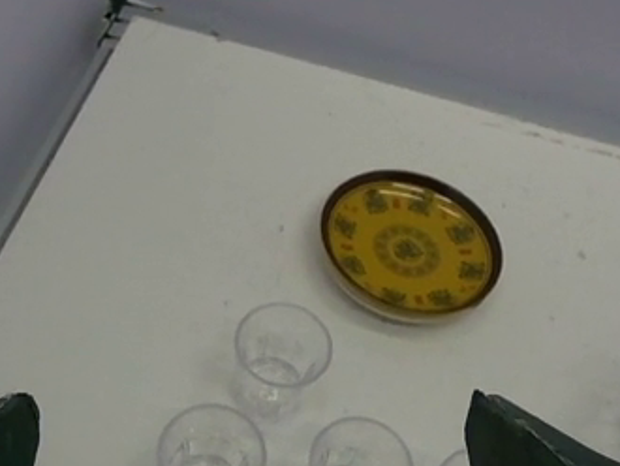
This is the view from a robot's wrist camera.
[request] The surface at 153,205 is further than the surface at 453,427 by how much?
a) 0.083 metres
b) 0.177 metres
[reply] a) 0.083 metres
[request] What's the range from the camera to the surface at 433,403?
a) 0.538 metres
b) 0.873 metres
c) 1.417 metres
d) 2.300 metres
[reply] a) 0.538 metres
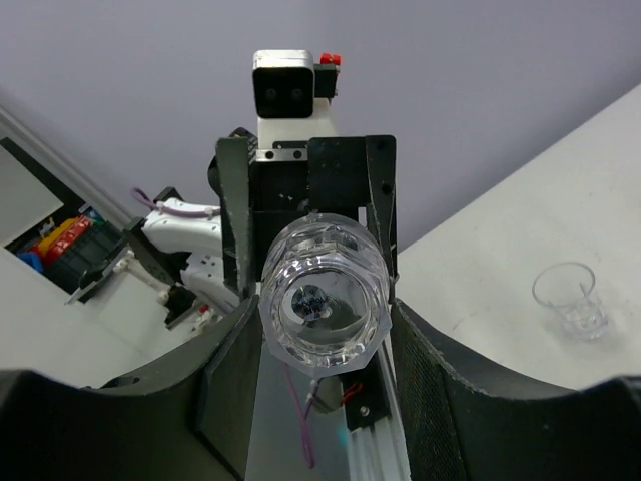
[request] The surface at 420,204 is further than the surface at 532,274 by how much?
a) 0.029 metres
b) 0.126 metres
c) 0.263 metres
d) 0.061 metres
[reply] c) 0.263 metres
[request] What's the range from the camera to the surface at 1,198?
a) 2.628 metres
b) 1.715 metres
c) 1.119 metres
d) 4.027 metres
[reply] a) 2.628 metres
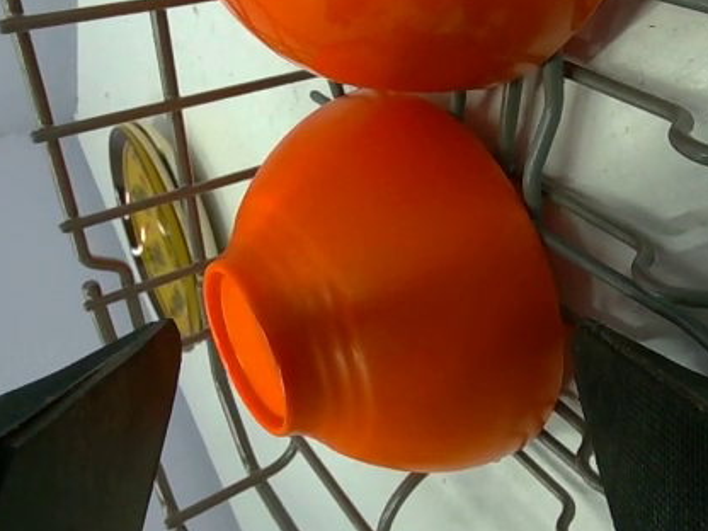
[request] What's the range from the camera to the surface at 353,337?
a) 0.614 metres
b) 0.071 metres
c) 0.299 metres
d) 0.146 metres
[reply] d) 0.146 metres
